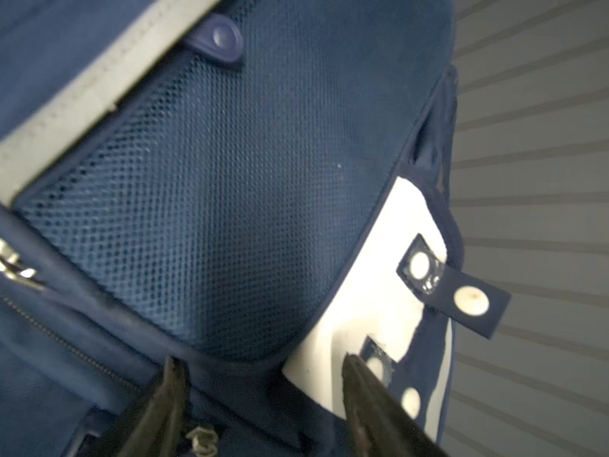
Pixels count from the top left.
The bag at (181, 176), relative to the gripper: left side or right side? Left.
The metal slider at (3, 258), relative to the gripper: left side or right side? Left.
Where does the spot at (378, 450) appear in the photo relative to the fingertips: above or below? Below.
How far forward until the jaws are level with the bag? 1.3 cm.
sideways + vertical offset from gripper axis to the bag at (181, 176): 2.4 cm left / 6.4 cm up.
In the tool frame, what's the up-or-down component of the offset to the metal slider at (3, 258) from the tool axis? 5.1 cm up.
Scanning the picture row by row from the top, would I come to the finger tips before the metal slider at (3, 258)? No.
